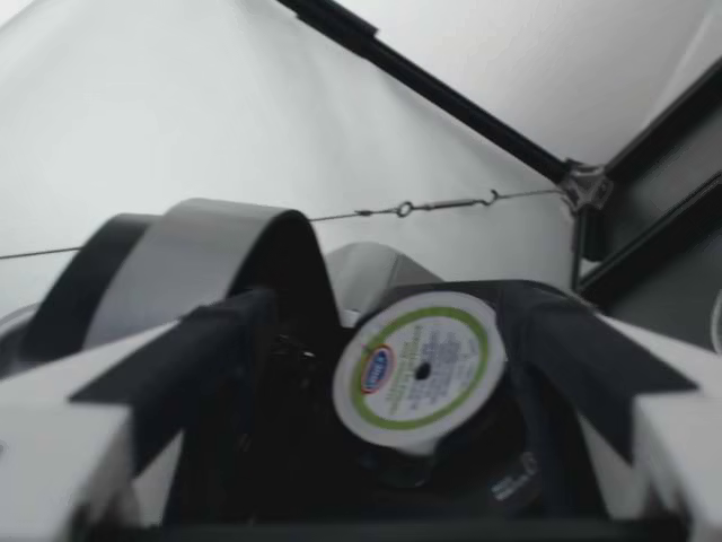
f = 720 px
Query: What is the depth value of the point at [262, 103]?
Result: 28.2 in.
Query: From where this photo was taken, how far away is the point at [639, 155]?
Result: 30.7 in.
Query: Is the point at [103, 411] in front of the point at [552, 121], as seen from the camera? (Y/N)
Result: Y.
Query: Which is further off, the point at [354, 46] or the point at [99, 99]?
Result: The point at [354, 46].
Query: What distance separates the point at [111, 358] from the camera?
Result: 3.2 in.
